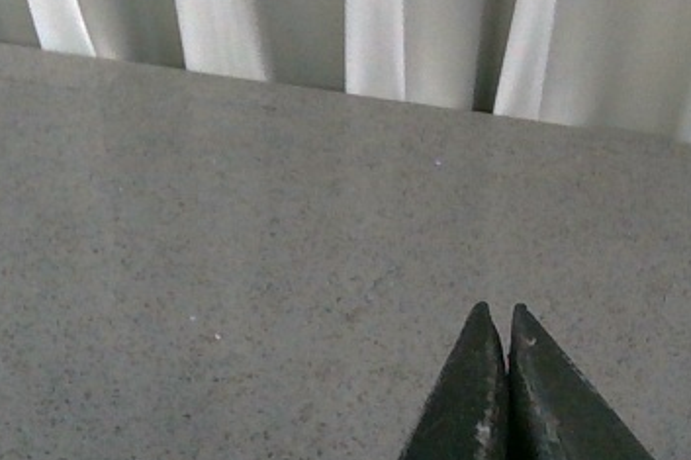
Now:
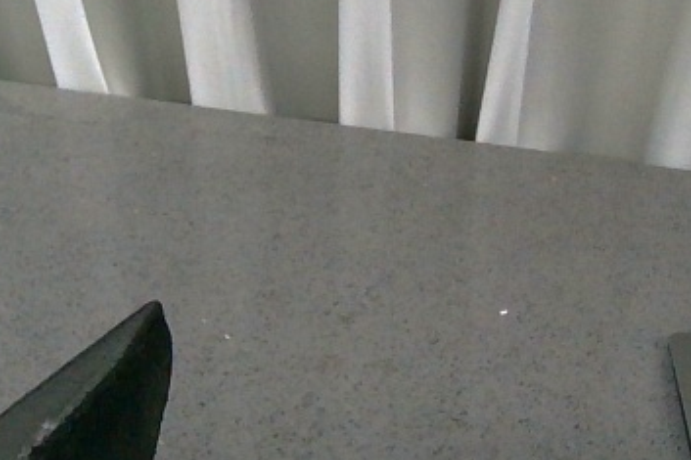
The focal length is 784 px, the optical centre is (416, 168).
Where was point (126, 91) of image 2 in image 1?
[113, 52]
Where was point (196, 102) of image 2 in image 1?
[190, 67]
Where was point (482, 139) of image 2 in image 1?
[501, 111]
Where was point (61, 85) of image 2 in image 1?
[44, 45]
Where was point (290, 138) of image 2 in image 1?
[292, 108]
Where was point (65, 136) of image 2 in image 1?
[47, 103]
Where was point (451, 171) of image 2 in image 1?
[466, 147]
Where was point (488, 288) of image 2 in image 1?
[508, 283]
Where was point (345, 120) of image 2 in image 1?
[351, 87]
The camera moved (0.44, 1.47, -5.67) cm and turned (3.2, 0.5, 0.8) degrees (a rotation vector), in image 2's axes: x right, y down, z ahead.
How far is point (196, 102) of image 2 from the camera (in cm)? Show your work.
Match in image 1: (190, 67)
Lens distortion: small
With the camera's turn undone = (190, 67) rotated by (-3.2, -0.5, -0.8) degrees = (183, 114)
Shift in x = 183 − 196 = -13 px
Pixels from centre = 183 − 416 = -233 px
Depth = (focal length × move right − pixels from centre × move ahead) ÷ shift = (784 × 0.44 − (-233) × (-5.67)) ÷ (-13) = (344.96 − 1321.11) ÷ (-13) = -976.15 ÷ (-13) = 75.1 cm
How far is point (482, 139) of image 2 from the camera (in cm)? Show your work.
Match in image 1: (501, 111)
Lens distortion: small
With the camera's turn undone = (501, 111) rotated by (-3.2, -0.5, -0.8) degrees = (493, 154)
Shift in y = 154 − 139 = 15 px
Pixels from centre = 154 − 168 = -14 px
Depth = (focal length × move down − pixels from centre × move ahead) ÷ shift = (784 × 1.47 − (-14) × (-5.67)) ÷ 15 = (1152.48 − 79.38) ÷ 15 = 1073.1 ÷ 15 = 71.5 cm
